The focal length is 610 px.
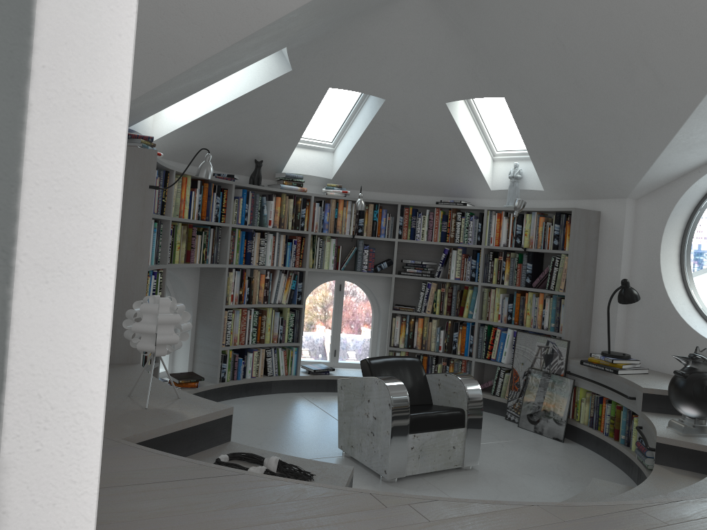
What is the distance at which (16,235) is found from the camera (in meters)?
1.03

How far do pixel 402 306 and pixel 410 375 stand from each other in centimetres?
186

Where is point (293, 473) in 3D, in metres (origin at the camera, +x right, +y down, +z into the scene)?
(-0.26, 0.99, 2.66)

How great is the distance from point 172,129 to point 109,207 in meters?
4.02

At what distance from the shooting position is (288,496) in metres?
2.04

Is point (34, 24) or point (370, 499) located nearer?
point (34, 24)

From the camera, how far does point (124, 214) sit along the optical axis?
3.82m

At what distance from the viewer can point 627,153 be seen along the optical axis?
4.92 m

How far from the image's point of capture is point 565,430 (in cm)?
528

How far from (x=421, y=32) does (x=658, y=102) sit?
6.19 feet

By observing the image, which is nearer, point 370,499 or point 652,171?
point 370,499

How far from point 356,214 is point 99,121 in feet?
17.8

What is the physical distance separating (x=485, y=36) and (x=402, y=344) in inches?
127

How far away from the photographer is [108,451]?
232 centimetres

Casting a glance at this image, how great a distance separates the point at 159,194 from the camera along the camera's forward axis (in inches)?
182

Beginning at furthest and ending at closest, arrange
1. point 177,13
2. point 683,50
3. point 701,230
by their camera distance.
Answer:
point 701,230, point 683,50, point 177,13

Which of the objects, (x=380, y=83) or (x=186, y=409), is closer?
(x=186, y=409)

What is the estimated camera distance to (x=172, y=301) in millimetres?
3120

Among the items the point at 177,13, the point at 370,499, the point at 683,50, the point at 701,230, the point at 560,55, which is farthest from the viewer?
the point at 701,230

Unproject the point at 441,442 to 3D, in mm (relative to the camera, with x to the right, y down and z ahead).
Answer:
(612, 1364, 4257)

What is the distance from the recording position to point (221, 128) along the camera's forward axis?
528 cm

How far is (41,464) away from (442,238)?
557 centimetres

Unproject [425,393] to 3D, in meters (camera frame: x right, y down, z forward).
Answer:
(0.55, 1.13, 4.71)
